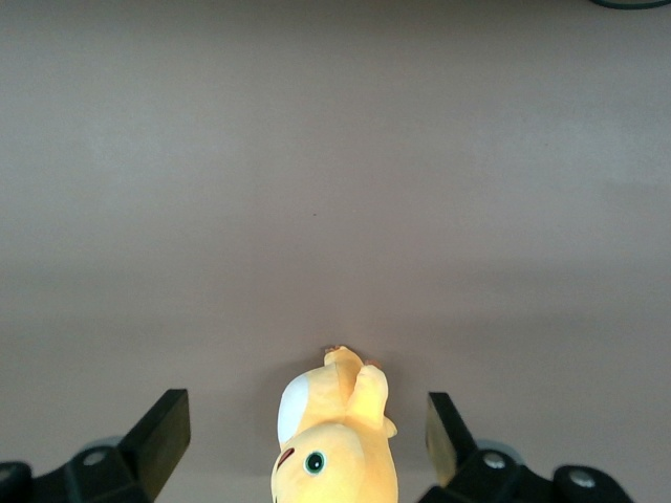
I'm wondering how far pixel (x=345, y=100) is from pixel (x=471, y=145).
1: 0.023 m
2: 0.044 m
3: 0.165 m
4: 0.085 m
3
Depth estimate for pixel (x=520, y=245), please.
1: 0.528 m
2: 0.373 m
1
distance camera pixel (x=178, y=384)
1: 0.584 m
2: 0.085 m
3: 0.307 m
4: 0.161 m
1
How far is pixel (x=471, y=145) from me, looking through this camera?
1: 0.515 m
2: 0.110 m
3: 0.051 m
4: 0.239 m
1
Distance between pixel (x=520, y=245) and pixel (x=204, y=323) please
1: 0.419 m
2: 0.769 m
1
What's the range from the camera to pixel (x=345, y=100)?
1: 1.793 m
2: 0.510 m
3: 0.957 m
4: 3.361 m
2
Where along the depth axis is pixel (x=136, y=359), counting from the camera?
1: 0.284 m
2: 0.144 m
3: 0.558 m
3
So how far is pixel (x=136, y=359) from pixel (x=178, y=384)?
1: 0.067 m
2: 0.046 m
1
